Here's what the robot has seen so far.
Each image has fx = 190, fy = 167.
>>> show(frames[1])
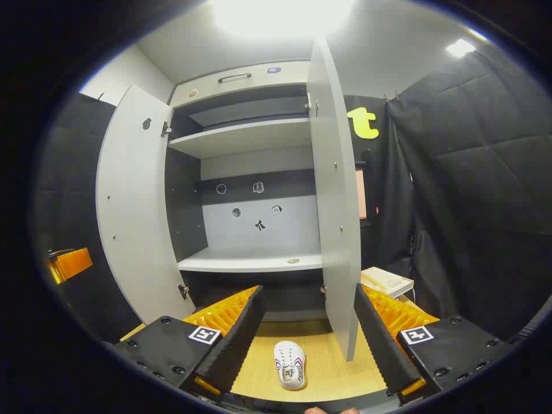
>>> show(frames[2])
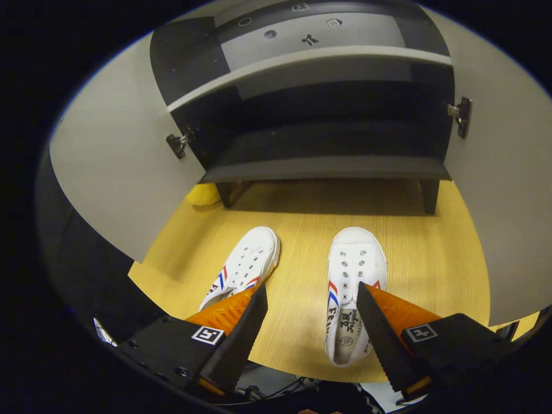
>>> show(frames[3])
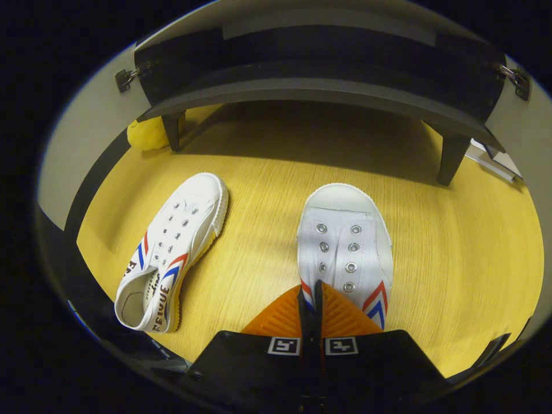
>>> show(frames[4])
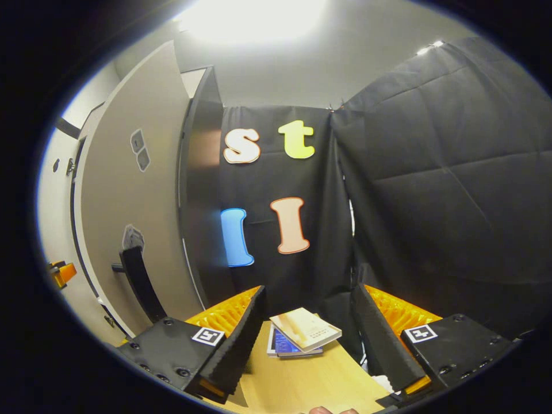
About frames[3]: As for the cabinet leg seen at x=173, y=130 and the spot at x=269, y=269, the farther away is the cabinet leg seen at x=173, y=130.
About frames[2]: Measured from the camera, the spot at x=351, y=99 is 35 cm away.
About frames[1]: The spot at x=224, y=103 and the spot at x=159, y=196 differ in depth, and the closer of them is the spot at x=159, y=196.
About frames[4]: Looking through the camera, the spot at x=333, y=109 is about 108 cm away.
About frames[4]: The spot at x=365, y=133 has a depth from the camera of 71 cm.
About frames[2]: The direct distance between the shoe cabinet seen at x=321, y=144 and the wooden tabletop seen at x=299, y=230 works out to 19 cm.
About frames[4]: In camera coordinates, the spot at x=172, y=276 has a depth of 30 cm.
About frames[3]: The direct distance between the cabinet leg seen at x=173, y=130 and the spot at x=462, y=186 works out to 50 cm.
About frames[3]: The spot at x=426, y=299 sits 12 cm from the camera.
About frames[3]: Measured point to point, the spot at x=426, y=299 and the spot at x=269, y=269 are 17 cm apart.
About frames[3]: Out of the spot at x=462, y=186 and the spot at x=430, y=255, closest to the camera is the spot at x=430, y=255.
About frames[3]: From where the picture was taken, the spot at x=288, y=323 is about 9 cm away.
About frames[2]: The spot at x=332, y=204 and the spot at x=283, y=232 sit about 12 cm from each other.
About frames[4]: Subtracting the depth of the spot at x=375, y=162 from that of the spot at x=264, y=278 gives 15 cm.
